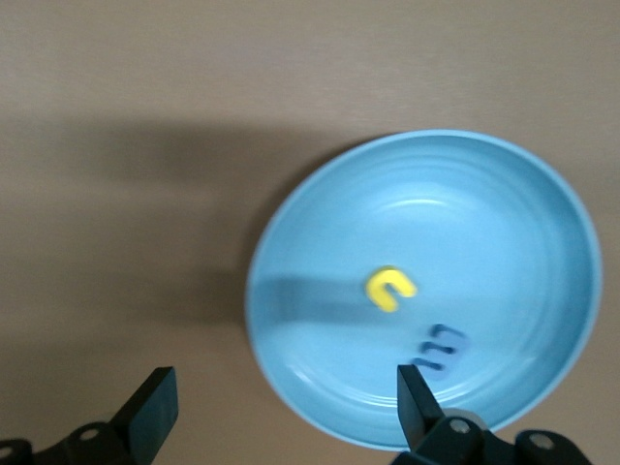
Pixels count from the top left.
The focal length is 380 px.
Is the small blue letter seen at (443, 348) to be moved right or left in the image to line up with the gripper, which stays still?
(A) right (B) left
(B)
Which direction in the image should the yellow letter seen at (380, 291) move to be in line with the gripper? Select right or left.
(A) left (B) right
(A)
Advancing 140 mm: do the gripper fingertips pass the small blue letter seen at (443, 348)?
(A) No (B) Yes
(B)
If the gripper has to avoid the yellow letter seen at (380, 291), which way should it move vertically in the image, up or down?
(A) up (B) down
(B)
